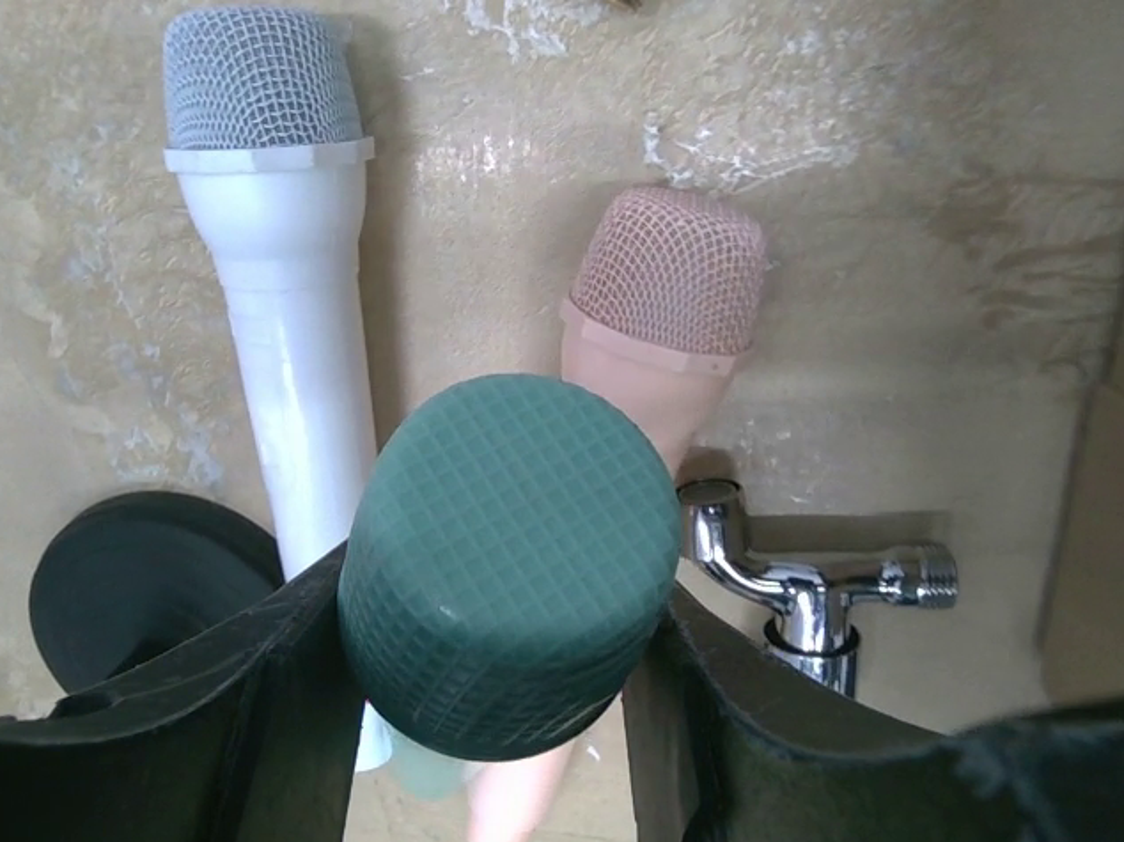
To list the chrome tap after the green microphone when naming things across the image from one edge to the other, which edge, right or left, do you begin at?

left

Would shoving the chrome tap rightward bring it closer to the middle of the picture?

no

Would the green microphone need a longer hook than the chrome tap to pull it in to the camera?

no

